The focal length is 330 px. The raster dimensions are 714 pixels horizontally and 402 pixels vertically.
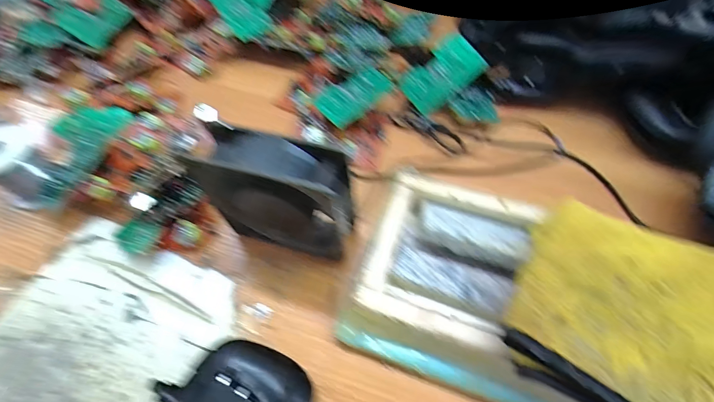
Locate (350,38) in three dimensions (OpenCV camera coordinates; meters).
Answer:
(-0.009, -0.222, 0.456)

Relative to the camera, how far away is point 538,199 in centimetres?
34.4

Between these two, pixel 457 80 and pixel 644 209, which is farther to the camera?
pixel 457 80

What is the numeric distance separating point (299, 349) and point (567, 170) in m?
0.329

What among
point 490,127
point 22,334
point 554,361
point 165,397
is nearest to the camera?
point 554,361

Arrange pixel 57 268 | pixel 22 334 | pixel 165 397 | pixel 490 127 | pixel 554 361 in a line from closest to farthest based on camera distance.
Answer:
pixel 554 361 → pixel 165 397 → pixel 22 334 → pixel 57 268 → pixel 490 127

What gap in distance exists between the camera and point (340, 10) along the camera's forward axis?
474 mm

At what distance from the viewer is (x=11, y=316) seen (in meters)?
0.293

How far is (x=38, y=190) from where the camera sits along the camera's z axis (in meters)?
0.341

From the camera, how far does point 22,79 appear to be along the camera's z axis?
0.456 meters

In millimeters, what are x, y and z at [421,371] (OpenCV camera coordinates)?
(50, 131, 258)

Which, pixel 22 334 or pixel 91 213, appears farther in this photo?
pixel 91 213

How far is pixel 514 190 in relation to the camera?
0.352m

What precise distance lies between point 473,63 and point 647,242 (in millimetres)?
256

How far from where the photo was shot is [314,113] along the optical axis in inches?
16.11

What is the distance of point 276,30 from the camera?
467 millimetres

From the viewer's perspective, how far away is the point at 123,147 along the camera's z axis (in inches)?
13.49

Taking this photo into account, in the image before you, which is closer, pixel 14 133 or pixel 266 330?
pixel 266 330

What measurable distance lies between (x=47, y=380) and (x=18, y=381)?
0.023 metres

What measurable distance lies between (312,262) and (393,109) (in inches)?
8.30

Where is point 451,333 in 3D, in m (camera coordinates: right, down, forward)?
(0.068, 0.096, 0.242)

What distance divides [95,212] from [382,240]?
0.954ft

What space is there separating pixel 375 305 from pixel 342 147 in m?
0.184
